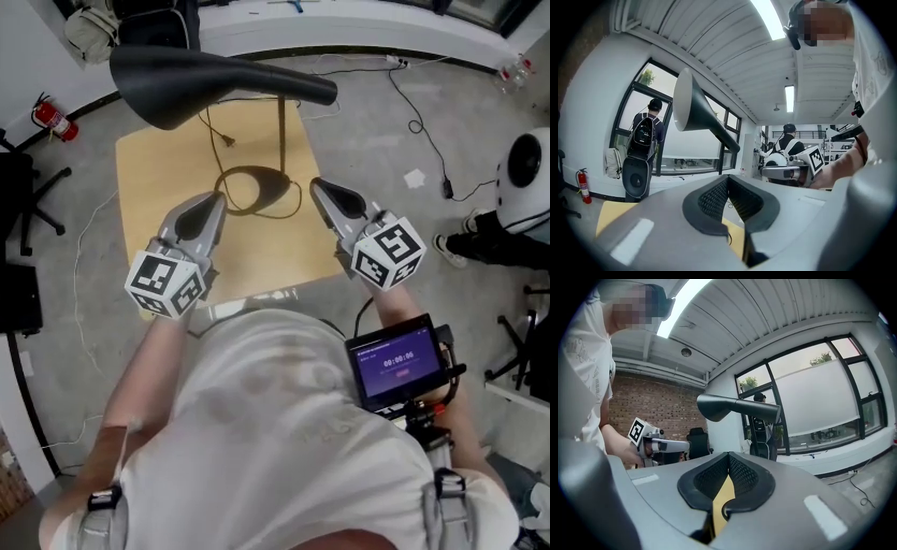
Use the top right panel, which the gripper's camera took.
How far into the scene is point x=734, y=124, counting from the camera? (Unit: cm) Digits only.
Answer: 323
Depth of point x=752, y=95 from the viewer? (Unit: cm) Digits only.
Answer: 237
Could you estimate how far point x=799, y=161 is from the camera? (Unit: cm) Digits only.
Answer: 17
